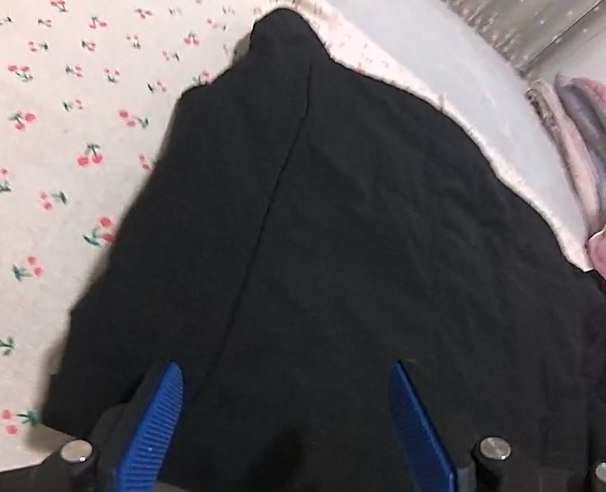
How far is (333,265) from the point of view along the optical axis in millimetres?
214

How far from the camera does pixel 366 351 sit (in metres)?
0.20

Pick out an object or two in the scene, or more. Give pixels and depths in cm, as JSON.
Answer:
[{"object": "large black garment", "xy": [340, 270], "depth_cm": 21.5}]

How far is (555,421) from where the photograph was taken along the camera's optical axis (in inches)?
10.73

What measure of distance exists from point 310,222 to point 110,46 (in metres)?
0.19

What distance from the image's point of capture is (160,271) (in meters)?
0.16

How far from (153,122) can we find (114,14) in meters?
0.12

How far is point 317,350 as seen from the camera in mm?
184

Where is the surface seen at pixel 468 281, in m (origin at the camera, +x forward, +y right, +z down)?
(0.282, 0.118, 0.024)

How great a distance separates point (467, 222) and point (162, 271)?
0.25m

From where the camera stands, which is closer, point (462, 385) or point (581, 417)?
point (462, 385)

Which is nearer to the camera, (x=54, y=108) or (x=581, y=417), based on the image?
(x=54, y=108)

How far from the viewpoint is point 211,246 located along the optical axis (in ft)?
0.58

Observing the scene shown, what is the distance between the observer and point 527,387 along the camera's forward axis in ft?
0.88

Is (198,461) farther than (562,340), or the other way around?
(562,340)

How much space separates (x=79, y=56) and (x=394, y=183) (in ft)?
0.76

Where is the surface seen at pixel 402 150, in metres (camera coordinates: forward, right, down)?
(0.318, 0.078, -0.075)

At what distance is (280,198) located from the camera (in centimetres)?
21.4
